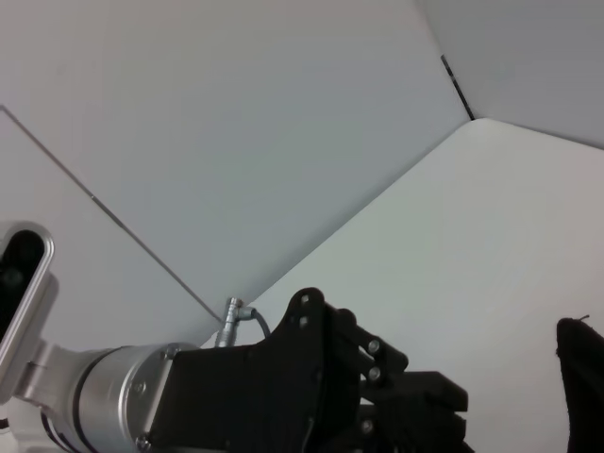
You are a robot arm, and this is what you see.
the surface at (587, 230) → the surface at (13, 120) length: 0.524 m
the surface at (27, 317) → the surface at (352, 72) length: 0.502 m
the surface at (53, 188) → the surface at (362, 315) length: 0.335 m
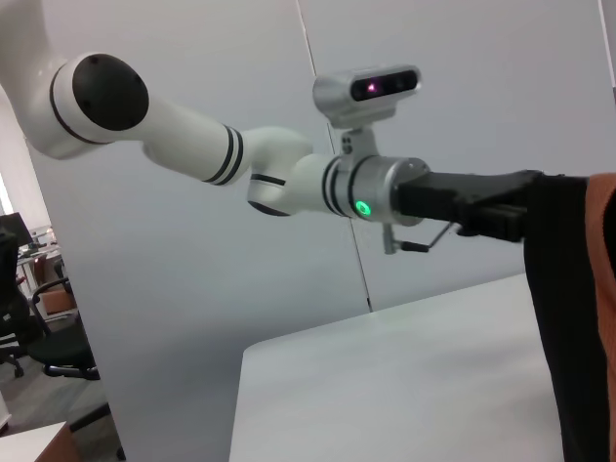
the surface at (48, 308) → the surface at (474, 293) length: 3.702 m
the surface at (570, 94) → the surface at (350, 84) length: 0.528 m
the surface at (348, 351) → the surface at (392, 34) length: 0.434 m
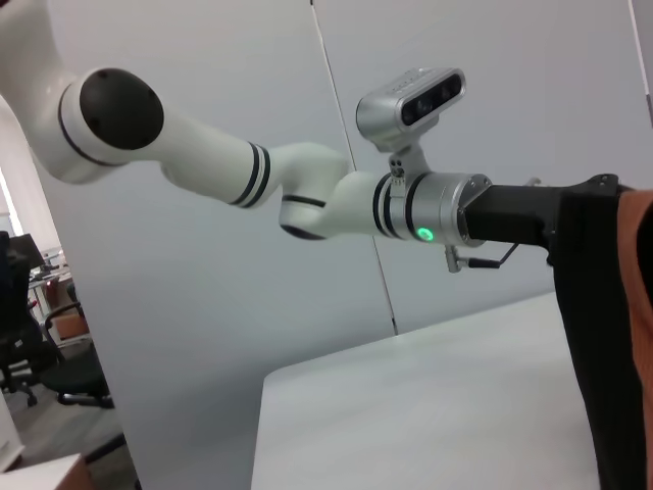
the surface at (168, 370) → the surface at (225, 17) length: 0.470 m
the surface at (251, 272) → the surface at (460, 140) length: 0.334 m
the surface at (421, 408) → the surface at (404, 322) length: 0.280 m
